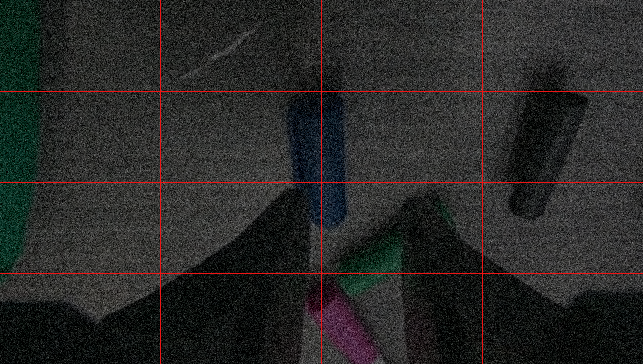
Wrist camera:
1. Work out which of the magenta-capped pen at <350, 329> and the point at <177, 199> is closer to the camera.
The point at <177, 199> is nearer the lens.
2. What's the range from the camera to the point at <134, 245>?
Somewhere near 19.2 centimeters.
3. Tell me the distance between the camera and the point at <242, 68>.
The point at <242, 68> sits about 15.2 centimeters away.
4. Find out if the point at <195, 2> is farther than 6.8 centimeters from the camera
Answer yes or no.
Yes
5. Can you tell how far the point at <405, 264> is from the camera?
That's 12.4 centimeters.
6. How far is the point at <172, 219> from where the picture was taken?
About 18.6 centimeters.
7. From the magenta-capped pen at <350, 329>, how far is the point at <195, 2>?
~12.1 centimeters
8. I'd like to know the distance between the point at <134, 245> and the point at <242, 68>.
I'd say 7.2 centimeters.
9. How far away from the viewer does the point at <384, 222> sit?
Roughly 19.3 centimeters from the viewpoint.
